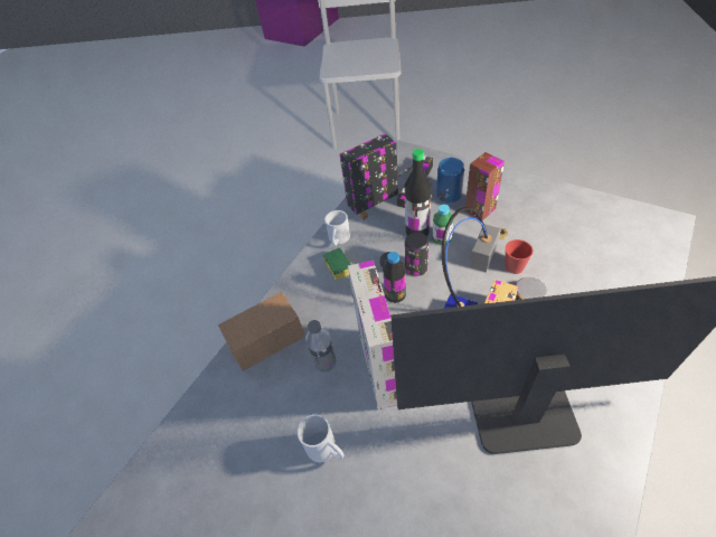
### The spot at pixel 384,321: less than 0.62 metres from camera? True or false?
False

### The bottle seen at 441,223: less than 0.6 metres from camera? True or false?
False

### The sponge seen at 337,263: less than 0.8 metres from camera? True or false?
False

### The spot at pixel 213,186: less than 4 metres from camera? True or false?
True

